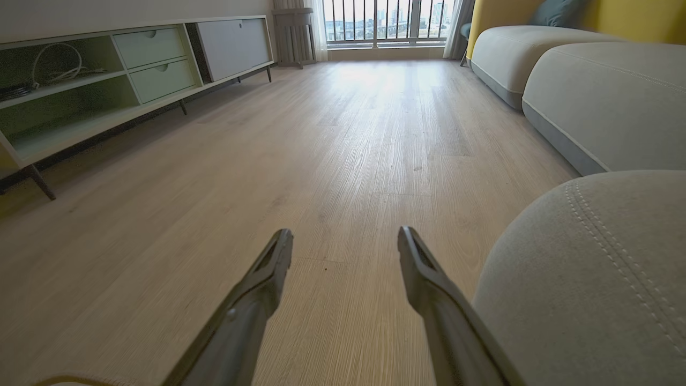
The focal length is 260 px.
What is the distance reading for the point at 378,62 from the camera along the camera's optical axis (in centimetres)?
292.0

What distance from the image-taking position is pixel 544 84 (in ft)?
3.325

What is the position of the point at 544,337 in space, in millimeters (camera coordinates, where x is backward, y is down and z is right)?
(-191, 108, 150)

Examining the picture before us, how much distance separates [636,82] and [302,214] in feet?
2.990

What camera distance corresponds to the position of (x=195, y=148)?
4.063 ft

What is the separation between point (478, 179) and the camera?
869 mm

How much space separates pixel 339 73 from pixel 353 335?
2.530 meters

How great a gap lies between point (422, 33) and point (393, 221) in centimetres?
320.1

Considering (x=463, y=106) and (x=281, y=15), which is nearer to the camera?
(x=463, y=106)

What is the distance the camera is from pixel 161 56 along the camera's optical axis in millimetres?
1297

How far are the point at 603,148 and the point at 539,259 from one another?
0.726 metres

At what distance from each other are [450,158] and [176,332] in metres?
0.965

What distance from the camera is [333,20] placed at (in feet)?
10.496

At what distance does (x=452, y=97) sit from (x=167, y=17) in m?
1.907

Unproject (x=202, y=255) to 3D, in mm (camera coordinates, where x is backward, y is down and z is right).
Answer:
(-662, 160, -352)

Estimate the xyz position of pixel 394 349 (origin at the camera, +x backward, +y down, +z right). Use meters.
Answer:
(-0.447, 0.268, 0.088)

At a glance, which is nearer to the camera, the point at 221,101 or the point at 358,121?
the point at 358,121

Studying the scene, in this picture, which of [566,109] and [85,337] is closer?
[85,337]

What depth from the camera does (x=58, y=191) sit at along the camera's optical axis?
990mm

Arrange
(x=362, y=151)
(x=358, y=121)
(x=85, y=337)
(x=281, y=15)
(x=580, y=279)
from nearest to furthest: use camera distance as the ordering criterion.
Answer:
(x=580, y=279), (x=85, y=337), (x=362, y=151), (x=358, y=121), (x=281, y=15)

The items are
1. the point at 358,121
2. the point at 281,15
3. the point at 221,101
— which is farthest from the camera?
the point at 281,15

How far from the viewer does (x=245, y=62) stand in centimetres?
194.2

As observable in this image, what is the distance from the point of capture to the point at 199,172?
3.409 feet
